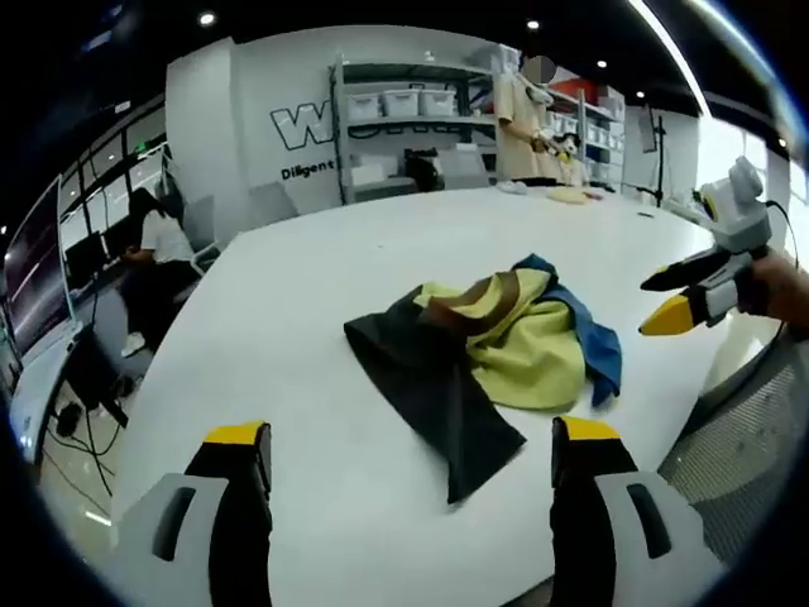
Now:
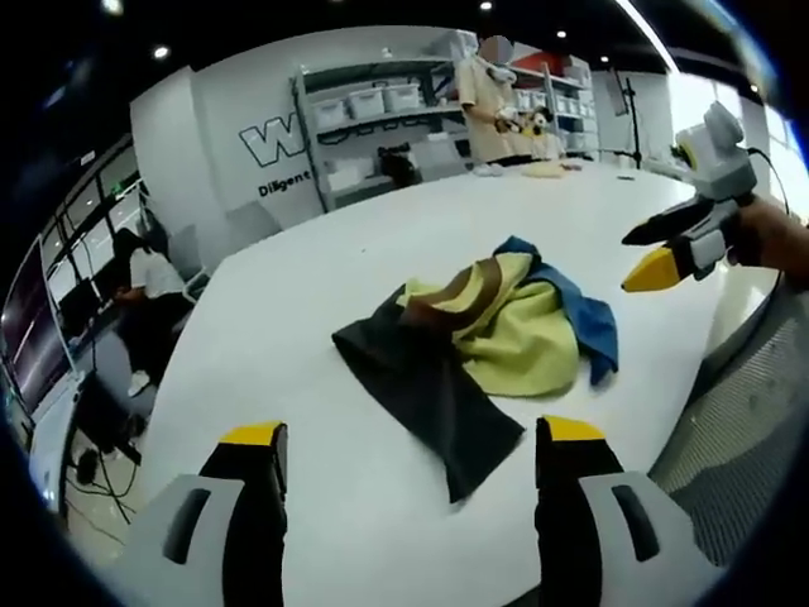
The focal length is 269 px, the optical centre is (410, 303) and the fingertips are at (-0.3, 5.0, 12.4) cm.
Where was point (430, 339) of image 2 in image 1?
[449, 340]
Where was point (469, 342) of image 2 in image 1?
[481, 349]
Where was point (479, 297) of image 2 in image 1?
[497, 307]
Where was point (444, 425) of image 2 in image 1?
[450, 427]
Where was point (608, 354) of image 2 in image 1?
[612, 378]
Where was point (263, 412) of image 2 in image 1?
[259, 394]
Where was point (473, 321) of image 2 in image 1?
[487, 330]
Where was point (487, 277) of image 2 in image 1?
[505, 289]
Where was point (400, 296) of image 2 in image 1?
[417, 296]
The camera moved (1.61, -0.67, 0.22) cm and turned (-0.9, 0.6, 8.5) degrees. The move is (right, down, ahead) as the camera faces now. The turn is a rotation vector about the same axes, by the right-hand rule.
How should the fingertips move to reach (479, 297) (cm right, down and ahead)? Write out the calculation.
Same point in image 1: (497, 307)
Lens distortion: too large to triangulate
Estimated depth ≈ 25.8 cm
Right of the camera ≈ 6.8 cm
Down from the camera ≈ -0.5 cm
From the fingertips = (right, down, depth) - fingertips = (6.8, -0.5, 25.8) - (-0.3, 5.0, 12.4) = (7.1, -5.5, 13.4) cm
Between the fingers? no
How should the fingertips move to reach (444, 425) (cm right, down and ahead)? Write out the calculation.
Same point in image 1: (450, 427)
Lens distortion: too large to triangulate
Estimated depth ≈ 18.0 cm
Right of the camera ≈ 2.5 cm
Down from the camera ≈ 8.9 cm
From the fingertips = (right, down, depth) - fingertips = (2.5, 8.9, 18.0) - (-0.3, 5.0, 12.4) = (2.8, 3.9, 5.6) cm
Between the fingers? no
